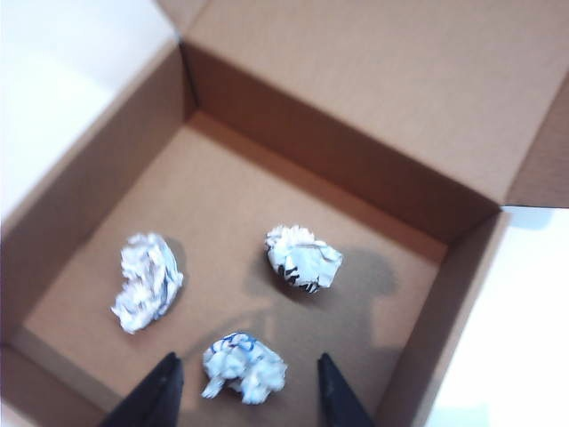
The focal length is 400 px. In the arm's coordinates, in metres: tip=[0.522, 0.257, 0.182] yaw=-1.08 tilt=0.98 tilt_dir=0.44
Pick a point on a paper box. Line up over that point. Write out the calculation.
Paper box: pixel (373, 107)
Spot straight below the gripper: (257, 383)
Offset right in the picture ~ 0.056 m
Offset up in the picture ~ 0.136 m
Picture right, in the arm's axes = (cos(yaw), sin(yaw)) = (cos(-1.08), sin(-1.08)) = (0.471, -0.882)
Picture up, in the arm's axes = (-sin(yaw), cos(yaw)) = (0.882, 0.471)
Move = offset right * picture right + offset up * picture up = 0.056 * (0.471, -0.882) + 0.136 * (0.882, 0.471) = (0.146, 0.015) m
Goal = tip + move = (0.522, 0.257) + (0.146, 0.015) = (0.668, 0.272) m
Length of the move = sqrt(0.146**2 + 0.015**2) = 0.147 m
Lined up already (within 0.02 m)? 0.147 >= 0.02, so no
